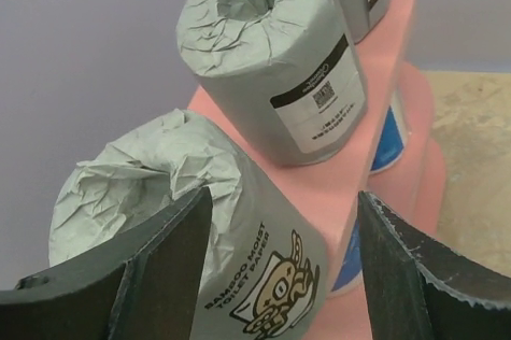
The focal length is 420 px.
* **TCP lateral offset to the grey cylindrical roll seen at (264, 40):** left 13 millimeters
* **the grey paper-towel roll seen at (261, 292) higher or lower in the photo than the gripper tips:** lower
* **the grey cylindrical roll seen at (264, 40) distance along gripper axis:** 104 millimeters
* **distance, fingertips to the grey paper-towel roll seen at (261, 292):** 63 millimeters
